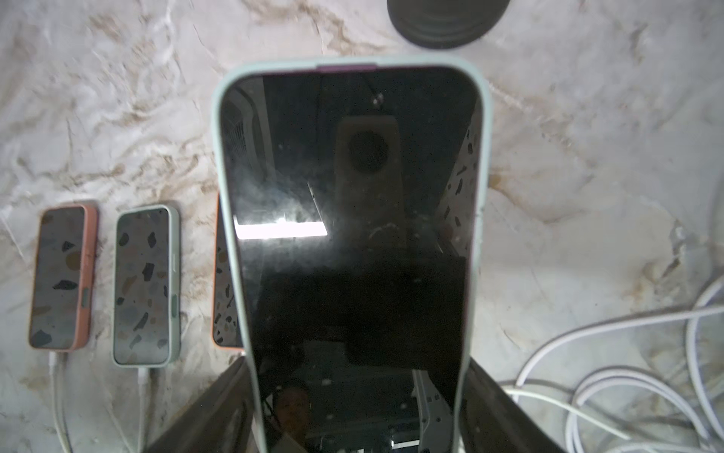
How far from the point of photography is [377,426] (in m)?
0.094

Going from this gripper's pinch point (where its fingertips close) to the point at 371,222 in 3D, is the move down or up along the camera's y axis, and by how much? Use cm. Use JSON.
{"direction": "up", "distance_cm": 5.1}

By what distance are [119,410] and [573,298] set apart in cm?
43.4

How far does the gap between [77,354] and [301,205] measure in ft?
1.244

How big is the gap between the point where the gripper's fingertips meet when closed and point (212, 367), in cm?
22.0

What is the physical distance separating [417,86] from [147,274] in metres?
0.310

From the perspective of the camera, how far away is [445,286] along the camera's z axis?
0.262 feet

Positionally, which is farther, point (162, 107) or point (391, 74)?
point (162, 107)

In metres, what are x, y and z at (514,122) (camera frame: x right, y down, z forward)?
(0.135, -0.081, 0.216)

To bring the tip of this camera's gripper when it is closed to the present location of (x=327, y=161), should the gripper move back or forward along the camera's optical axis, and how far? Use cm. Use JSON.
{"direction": "back", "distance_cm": 2.1}

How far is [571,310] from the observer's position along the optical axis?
0.193 meters

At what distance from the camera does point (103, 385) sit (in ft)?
0.878

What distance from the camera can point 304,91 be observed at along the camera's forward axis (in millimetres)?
70

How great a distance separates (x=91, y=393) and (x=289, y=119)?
382 millimetres

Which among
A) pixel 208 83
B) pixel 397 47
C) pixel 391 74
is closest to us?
pixel 391 74

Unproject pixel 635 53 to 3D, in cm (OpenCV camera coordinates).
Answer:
(22.5, -12.8, 20.4)

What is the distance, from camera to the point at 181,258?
266 millimetres

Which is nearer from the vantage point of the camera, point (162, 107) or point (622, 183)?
point (622, 183)

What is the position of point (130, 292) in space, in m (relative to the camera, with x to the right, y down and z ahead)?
(-0.233, 0.065, 0.261)

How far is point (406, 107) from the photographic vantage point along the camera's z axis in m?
0.070

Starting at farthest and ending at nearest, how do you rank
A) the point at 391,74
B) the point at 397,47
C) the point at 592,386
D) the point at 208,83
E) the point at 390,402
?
the point at 208,83 → the point at 397,47 → the point at 592,386 → the point at 390,402 → the point at 391,74

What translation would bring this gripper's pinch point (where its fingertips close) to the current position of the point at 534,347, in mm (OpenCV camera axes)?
(136, 38, 100)

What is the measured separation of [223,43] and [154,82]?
96 mm

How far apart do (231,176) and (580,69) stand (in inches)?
11.13

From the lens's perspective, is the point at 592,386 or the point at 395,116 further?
the point at 592,386

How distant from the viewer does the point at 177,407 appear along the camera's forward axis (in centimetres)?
24.8

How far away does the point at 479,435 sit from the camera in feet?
0.254
